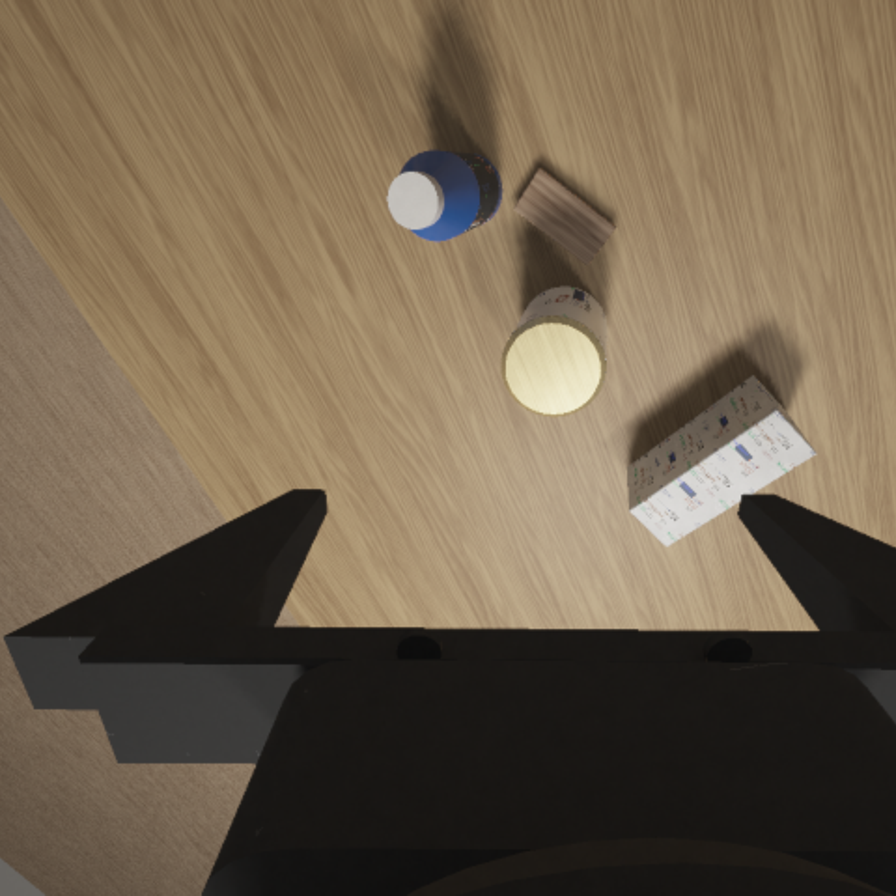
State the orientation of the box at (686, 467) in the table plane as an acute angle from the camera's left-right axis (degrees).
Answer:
49
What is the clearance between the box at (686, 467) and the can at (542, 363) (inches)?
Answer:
4
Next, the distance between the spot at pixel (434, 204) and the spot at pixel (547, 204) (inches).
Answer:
6
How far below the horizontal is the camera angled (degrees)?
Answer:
59
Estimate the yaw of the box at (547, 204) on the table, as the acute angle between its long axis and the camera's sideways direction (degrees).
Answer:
32
